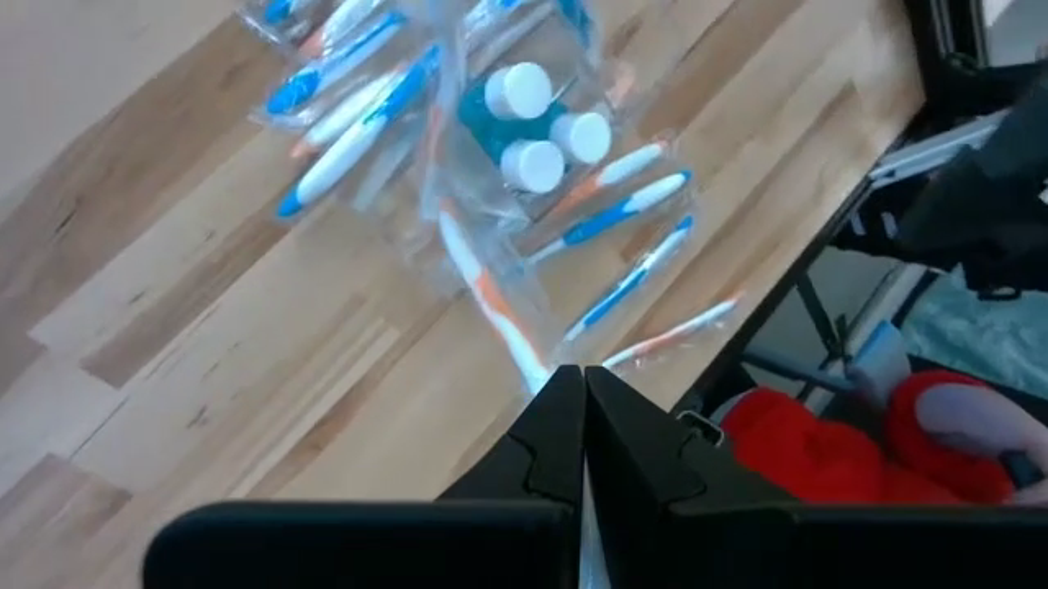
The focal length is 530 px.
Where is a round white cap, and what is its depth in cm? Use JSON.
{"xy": [533, 157], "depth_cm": 23.3}
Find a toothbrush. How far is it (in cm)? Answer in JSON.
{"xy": [649, 197], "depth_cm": 38.2}
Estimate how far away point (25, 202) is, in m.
0.223
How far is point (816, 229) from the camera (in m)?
0.497
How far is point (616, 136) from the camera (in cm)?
36.2
